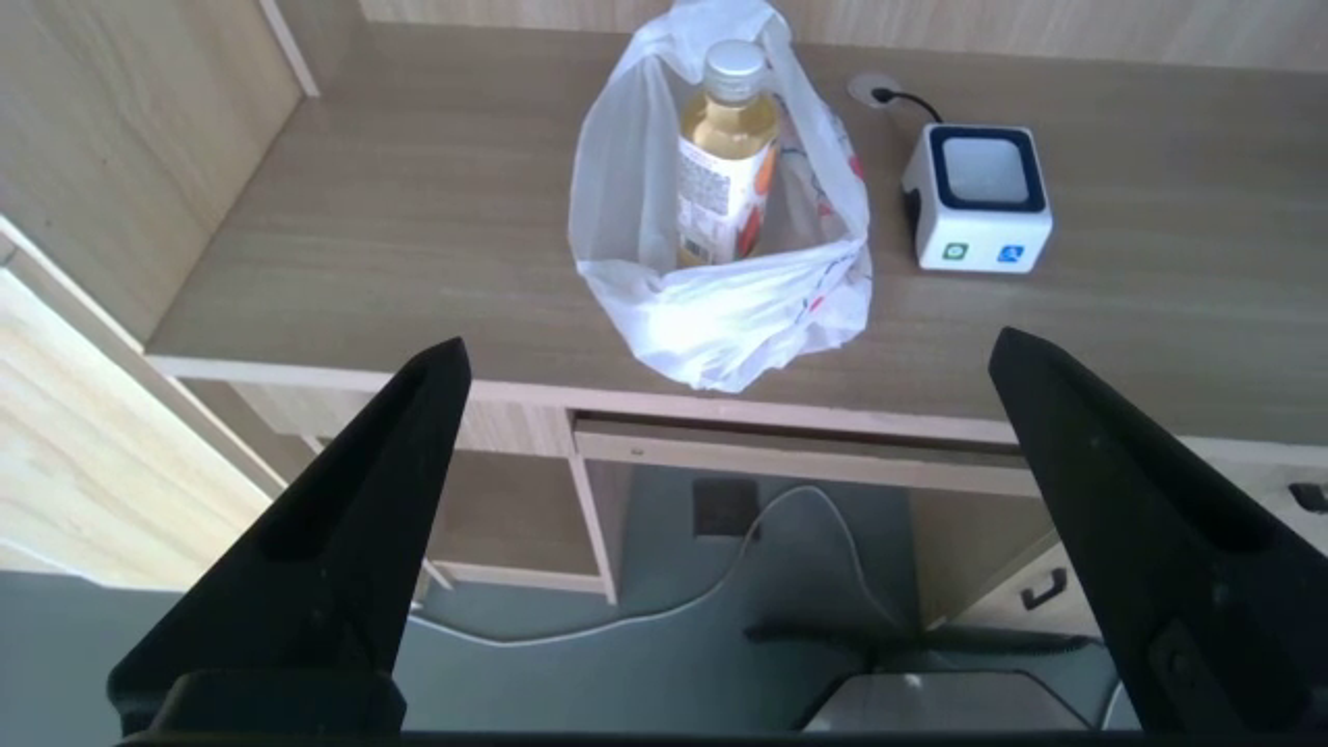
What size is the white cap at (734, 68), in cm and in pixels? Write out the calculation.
Real size ≈ 3.7 cm
Opposite edges: (734, 40), (734, 100)
Size in pixels = 100 - 40 = 60 px
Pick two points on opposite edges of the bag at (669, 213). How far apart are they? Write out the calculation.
Real size ≈ 20.8 cm
Opposite edges: (575, 257), (844, 134)
Size in pixels = √((844 - 575)² + (257 - 134)²) = 296 px
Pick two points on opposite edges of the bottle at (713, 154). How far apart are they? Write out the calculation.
Real size ≈ 6.6 cm
Opposite edges: (679, 154), (777, 154)
Size in pixels = 777 - 679 = 98 px
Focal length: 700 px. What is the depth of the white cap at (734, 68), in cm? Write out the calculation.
Distance from the camera = focal length · real size / size in pixels = 700 · 3.7 / 60 = 43.2 cm
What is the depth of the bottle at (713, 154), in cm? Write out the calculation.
Distance from the camera = focal length · real size / size in pixels = 700 · 6.6 / 98 = 47.1 cm
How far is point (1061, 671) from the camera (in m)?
1.031
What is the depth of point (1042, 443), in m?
0.113
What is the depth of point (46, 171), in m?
0.426
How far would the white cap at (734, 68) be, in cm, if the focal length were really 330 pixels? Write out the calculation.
Distance from the camera = focal length · real size / size in pixels = 330 · 3.7 / 60 = 20.4 cm
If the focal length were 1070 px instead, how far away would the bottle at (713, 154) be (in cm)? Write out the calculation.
Distance from the camera = focal length · real size / size in pixels = 1070 · 6.6 / 98 = 72.1 cm
